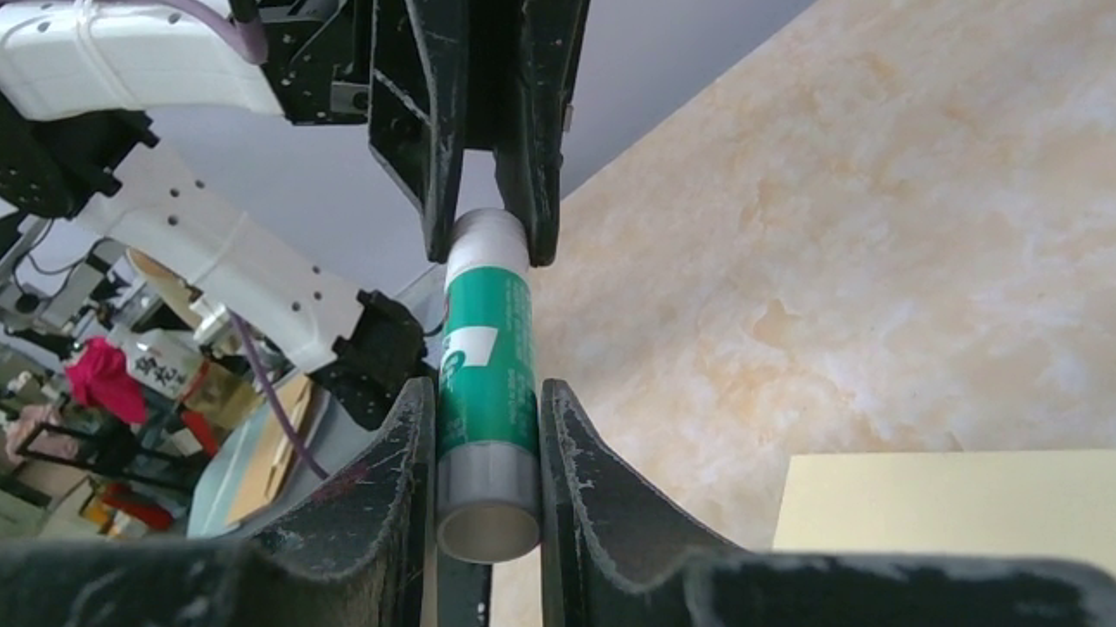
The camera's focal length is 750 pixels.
[request] Along the viewing direction, how far away is the green-and-white cylindrical glue stick (centimeters)? No need to be exact. Digits only.
[reply] 12
[request] Does the green-and-white cylindrical glue stick fit in 3.4 cm of space side to side?
[reply] Yes.
